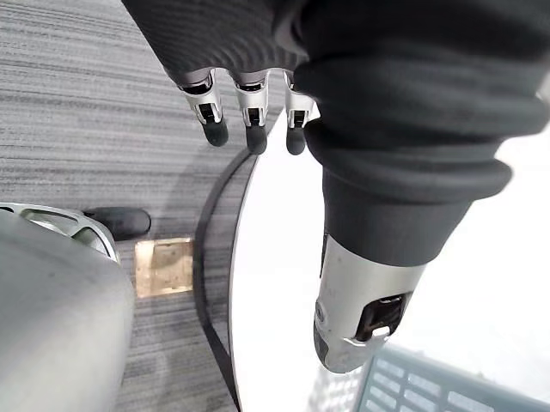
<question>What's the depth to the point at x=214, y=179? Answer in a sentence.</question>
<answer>The camera sees the point at x=214, y=179 at a depth of 24.0 inches.</answer>
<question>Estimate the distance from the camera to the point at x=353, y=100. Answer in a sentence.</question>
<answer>The distance from the camera to the point at x=353, y=100 is 2.1 inches.</answer>
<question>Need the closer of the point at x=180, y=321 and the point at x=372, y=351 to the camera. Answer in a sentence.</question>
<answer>Out of the point at x=180, y=321 and the point at x=372, y=351, closest to the camera is the point at x=372, y=351.</answer>
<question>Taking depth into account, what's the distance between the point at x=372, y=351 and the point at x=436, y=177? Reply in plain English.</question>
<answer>Straight-line distance, the point at x=372, y=351 to the point at x=436, y=177: 2.8 inches.</answer>
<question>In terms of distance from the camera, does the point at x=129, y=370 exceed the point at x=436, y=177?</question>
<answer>Yes</answer>
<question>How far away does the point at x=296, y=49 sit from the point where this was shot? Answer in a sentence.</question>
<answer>The distance between the lens and the point at x=296, y=49 is 2.7 inches.</answer>
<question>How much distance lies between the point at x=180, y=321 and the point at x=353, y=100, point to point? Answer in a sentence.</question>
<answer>The actual distance between the point at x=180, y=321 and the point at x=353, y=100 is close to 23.7 inches.</answer>
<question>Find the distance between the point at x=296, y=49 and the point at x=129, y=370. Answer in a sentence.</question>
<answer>The distance of the point at x=296, y=49 from the point at x=129, y=370 is about 25.3 inches.</answer>
